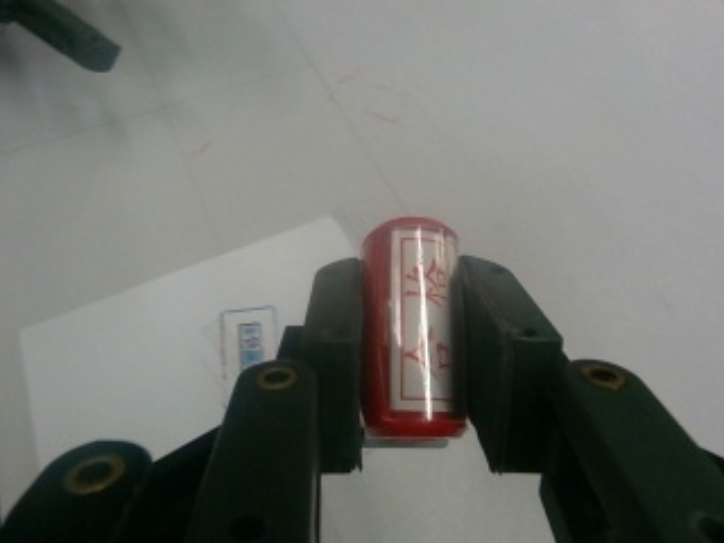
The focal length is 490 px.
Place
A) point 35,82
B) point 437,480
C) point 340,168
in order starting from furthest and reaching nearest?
1. point 35,82
2. point 340,168
3. point 437,480

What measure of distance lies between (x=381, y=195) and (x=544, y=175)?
9.0cm

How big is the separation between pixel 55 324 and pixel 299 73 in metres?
0.192

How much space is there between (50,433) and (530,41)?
0.339 m

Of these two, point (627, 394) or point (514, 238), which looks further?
point (514, 238)

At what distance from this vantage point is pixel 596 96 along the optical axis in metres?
0.295

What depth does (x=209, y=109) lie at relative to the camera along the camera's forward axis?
281 mm

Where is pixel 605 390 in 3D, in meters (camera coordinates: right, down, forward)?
(0.034, 0.016, 0.067)

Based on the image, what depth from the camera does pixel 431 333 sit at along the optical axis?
0.303 feet

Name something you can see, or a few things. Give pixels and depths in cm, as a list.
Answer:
- red stamp (410, 329): 9.3 cm
- sheet (148, 363): 20.6 cm

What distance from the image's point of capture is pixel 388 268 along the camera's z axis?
0.324 ft

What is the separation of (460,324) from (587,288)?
16.2 centimetres

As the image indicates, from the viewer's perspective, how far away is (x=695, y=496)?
0.163 feet

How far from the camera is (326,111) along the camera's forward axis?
0.930ft

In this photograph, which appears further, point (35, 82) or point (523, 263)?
point (35, 82)

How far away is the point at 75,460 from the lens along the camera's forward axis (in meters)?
0.059

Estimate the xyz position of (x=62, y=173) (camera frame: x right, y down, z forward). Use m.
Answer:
(-0.155, -0.051, 0.254)

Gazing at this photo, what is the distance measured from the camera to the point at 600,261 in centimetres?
23.8
